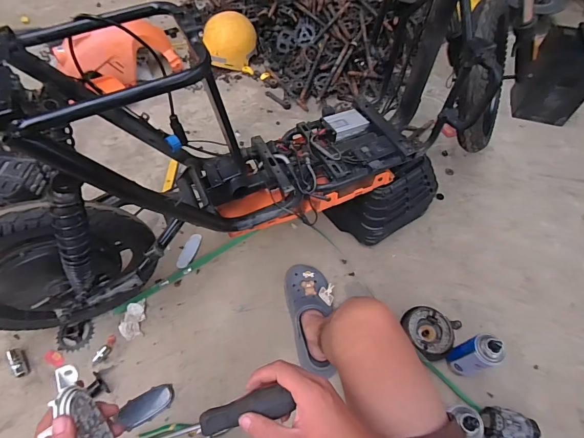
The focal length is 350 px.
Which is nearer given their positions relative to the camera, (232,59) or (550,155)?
(550,155)

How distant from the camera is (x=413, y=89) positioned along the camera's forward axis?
810 mm

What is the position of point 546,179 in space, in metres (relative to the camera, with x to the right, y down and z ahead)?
(0.845, -0.130, 1.169)

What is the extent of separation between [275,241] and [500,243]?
66.3 centimetres

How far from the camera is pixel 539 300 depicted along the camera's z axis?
955mm

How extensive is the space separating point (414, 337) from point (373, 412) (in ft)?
1.605

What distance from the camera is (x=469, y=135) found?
91.6 centimetres

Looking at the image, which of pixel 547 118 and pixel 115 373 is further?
pixel 547 118

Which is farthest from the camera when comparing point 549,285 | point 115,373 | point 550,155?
point 550,155

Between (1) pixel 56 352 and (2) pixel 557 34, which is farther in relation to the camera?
(2) pixel 557 34

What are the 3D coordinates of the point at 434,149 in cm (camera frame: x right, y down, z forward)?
(49.9, -24.3, 123.8)

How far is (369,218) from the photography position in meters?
0.913

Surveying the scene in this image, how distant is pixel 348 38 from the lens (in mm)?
1367

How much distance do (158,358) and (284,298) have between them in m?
0.336

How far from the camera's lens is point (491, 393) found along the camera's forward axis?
2.710 ft

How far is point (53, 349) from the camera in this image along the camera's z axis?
849 mm

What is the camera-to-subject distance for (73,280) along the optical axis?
0.623 meters

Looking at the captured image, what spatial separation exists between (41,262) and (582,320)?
1.289 m

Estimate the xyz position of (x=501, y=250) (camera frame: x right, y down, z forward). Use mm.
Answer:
(611, 93, 1030)

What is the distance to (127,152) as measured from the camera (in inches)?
47.89

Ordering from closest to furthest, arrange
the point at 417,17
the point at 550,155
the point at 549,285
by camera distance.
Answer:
the point at 417,17 → the point at 549,285 → the point at 550,155

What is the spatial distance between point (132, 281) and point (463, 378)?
2.545ft

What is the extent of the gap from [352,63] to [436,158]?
1.641ft
